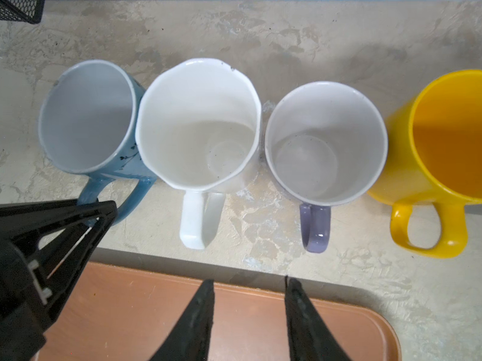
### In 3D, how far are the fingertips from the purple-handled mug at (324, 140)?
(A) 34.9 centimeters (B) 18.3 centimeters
B

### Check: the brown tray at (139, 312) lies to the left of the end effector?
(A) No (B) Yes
B

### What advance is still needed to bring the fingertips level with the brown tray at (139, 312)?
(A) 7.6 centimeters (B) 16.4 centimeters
A

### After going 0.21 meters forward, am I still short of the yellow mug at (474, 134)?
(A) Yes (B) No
B

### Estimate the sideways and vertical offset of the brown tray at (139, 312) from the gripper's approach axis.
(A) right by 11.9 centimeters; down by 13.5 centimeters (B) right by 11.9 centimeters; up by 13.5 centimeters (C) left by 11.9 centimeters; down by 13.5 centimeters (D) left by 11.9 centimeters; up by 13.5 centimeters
C

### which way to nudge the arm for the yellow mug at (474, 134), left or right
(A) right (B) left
A

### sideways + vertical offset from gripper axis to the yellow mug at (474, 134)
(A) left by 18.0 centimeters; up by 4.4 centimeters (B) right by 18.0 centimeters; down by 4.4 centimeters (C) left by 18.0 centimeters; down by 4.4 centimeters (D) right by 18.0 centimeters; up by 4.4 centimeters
D

